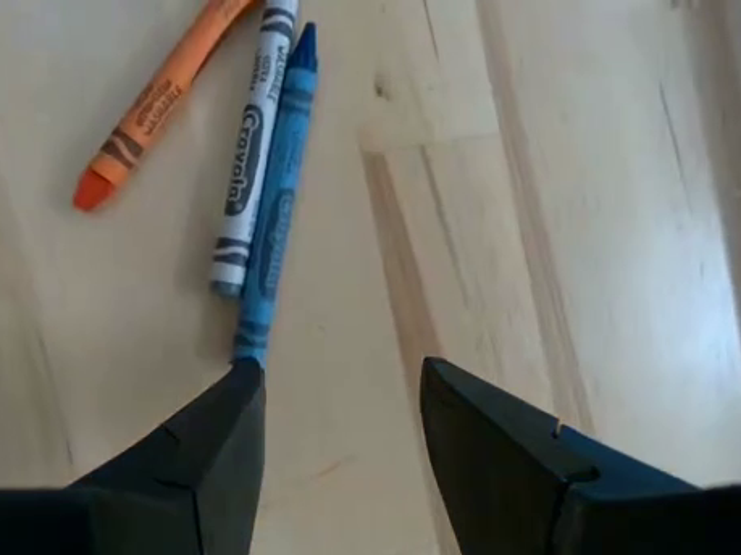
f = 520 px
hand-frame displacement to the blue crayon near (301, 78): left by 0 in, up by 2 in and forward by 2 in
the orange crayon near (115, 163) left or right of hand: left
